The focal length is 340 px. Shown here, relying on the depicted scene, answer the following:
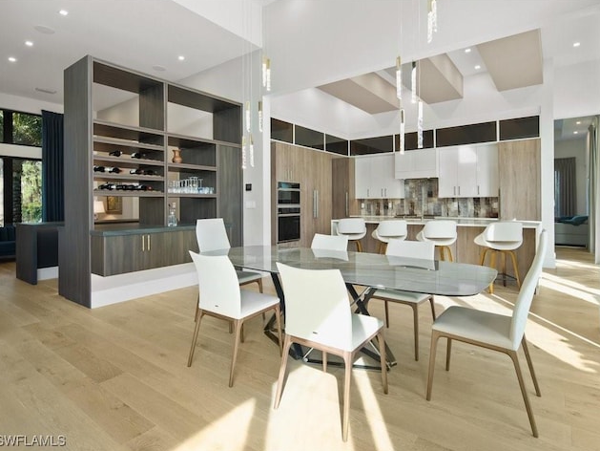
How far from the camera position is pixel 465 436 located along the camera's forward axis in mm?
1666

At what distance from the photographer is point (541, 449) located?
158 centimetres

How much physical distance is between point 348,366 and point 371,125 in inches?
276

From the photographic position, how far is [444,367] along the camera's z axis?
2.37 m

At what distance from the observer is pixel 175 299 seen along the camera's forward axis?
4.14 meters

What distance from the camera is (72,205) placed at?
12.7 ft

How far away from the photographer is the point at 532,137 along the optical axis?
5.79 m

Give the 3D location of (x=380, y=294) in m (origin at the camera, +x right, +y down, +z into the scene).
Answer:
(0.63, 0.54, 2.65)

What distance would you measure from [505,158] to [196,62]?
5.62m

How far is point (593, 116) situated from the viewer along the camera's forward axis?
692cm

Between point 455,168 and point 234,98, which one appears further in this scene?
point 455,168

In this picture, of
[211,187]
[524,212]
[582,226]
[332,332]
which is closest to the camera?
[332,332]

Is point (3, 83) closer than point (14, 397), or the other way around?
point (14, 397)

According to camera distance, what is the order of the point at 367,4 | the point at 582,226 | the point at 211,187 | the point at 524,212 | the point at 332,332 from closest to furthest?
the point at 332,332, the point at 367,4, the point at 211,187, the point at 524,212, the point at 582,226

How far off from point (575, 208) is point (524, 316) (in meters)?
10.4

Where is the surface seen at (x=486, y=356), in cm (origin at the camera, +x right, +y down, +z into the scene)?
(140, 98, 255)

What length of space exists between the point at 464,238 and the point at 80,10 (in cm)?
616

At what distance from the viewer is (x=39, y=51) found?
5278 millimetres

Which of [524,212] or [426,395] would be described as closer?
[426,395]

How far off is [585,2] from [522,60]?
2.02m

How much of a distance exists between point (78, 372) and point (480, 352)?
293 cm

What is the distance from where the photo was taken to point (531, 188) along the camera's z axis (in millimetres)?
5817

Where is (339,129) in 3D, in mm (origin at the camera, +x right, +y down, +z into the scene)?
(877, -2157, 7598)
